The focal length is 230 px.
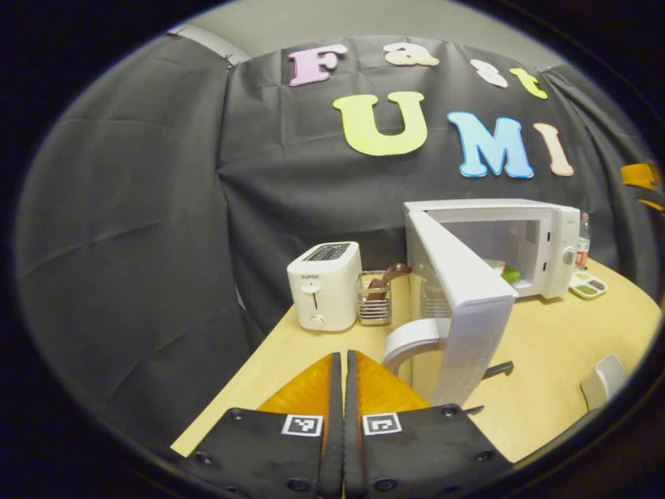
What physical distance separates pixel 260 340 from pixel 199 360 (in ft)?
1.135

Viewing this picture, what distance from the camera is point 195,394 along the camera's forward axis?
0.509 m

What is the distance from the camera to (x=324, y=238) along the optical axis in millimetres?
846

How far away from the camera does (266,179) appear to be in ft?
2.630

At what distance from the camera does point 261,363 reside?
1.289ft

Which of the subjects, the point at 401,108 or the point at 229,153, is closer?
the point at 401,108

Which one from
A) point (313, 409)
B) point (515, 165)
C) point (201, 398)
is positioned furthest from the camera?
point (515, 165)

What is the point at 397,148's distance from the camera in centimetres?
71.8

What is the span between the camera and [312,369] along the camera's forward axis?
116 mm

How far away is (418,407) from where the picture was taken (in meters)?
0.070

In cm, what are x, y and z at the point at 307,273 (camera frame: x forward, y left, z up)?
(46.8, 5.4, -5.8)

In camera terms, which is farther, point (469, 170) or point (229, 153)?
point (229, 153)

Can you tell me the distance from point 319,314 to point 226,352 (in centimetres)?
52.7

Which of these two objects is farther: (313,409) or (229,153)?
(229,153)

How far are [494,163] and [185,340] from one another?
4.496 feet

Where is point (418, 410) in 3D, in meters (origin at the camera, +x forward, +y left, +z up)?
(0.062, -0.034, -0.074)

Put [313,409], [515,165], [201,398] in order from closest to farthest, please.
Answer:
[313,409] < [201,398] < [515,165]

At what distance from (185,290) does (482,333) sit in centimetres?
78.2

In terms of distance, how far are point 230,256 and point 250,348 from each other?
457 mm

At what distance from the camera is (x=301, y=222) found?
837 mm

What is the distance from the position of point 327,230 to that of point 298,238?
127mm

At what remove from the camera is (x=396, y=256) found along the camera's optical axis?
816 millimetres

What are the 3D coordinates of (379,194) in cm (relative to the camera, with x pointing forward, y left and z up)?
(77.0, -17.1, 22.8)
